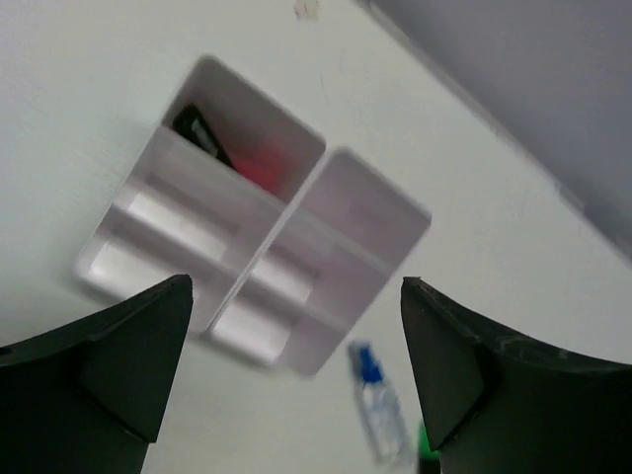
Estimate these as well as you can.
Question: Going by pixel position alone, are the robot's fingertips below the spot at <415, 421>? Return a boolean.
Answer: False

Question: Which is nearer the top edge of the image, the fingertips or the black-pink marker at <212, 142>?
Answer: The black-pink marker at <212, 142>

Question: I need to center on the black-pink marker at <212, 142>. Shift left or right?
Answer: Left

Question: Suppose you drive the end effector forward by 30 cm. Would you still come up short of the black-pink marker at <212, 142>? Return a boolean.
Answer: False

